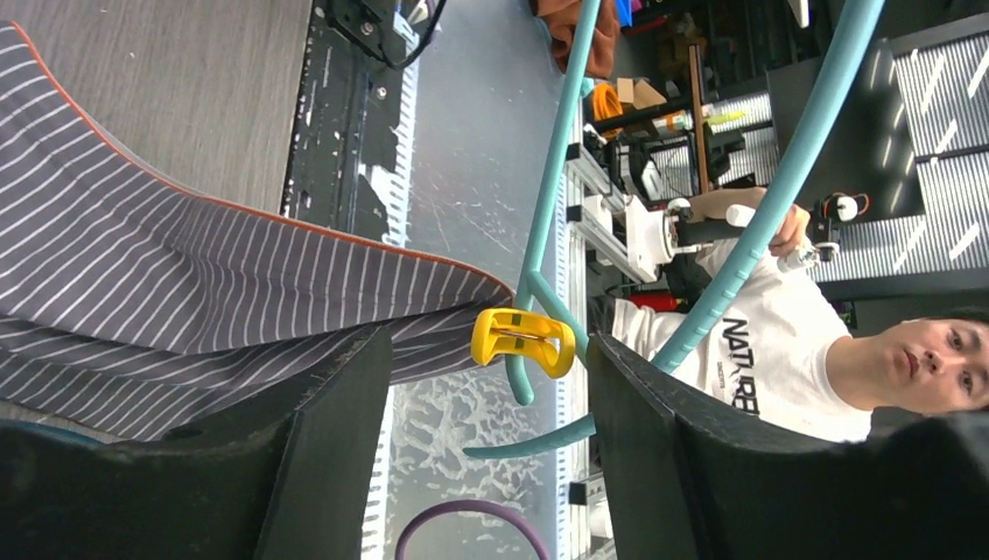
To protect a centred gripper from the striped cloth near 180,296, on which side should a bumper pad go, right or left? left
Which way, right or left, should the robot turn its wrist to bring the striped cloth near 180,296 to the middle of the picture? left
